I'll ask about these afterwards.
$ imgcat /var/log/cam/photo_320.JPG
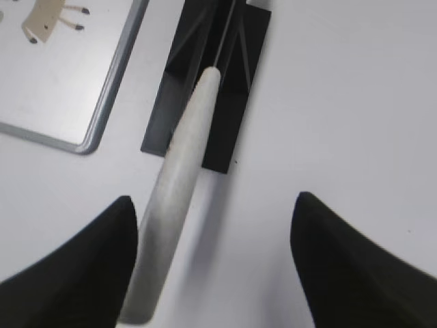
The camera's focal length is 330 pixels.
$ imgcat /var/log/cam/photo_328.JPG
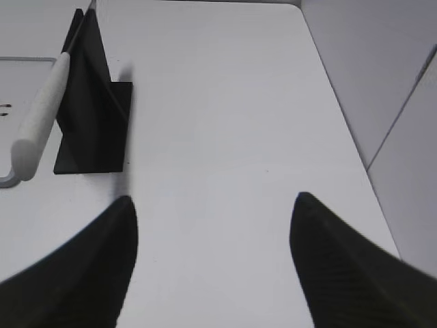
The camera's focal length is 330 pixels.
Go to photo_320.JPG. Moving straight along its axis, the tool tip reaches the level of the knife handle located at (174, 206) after 2.7 cm.
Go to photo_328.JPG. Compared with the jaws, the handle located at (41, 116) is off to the left.
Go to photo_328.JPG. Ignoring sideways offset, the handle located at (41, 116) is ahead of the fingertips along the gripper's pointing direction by 15.1 cm.
